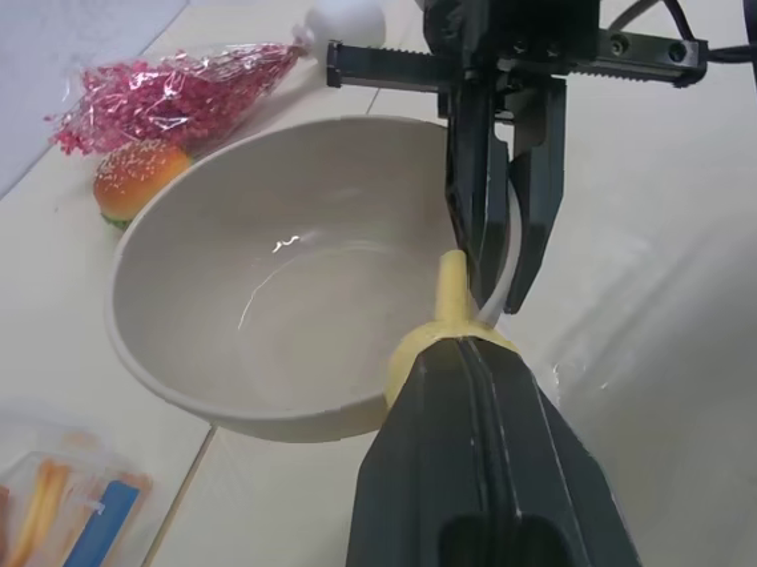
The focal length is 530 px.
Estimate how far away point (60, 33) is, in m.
0.55
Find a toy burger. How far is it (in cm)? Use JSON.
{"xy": [140, 175], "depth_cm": 44.4}
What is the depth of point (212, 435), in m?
0.37
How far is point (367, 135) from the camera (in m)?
0.20
